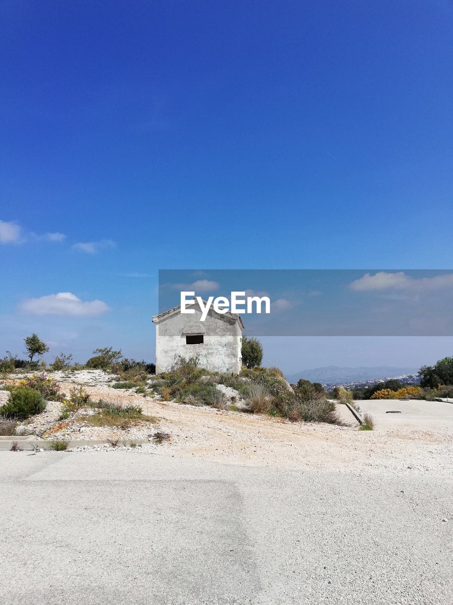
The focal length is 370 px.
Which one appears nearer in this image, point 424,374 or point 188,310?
point 188,310

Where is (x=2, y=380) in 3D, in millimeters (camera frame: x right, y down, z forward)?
(-11732, 4092, 19297)

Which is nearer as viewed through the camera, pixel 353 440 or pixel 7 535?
pixel 7 535

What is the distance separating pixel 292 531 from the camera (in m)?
4.31

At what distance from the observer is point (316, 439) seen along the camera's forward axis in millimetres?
9617

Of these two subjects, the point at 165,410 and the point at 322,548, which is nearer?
the point at 322,548

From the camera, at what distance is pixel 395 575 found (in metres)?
3.42

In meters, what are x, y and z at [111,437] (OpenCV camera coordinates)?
(-2.76, 3.24, 8.86)

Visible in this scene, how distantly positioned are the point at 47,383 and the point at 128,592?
1197cm

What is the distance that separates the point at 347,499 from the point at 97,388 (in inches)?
613

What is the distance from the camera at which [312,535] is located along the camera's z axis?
4.18 m

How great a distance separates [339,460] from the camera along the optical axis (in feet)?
25.0

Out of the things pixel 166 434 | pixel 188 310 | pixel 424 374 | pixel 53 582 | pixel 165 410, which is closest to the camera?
pixel 53 582

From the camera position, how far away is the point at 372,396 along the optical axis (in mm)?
29594

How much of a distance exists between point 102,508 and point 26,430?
5716 mm

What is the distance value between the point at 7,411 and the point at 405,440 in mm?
11009

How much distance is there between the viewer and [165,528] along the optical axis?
4.34m

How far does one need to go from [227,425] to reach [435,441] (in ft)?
18.6

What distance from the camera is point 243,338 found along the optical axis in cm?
3900

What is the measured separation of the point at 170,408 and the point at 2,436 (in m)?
6.13

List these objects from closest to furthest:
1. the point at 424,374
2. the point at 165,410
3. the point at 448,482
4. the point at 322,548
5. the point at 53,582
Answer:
the point at 53,582, the point at 322,548, the point at 448,482, the point at 165,410, the point at 424,374

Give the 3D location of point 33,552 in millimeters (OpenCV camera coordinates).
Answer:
(-1973, 2553, 3770)

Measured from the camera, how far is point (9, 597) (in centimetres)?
309
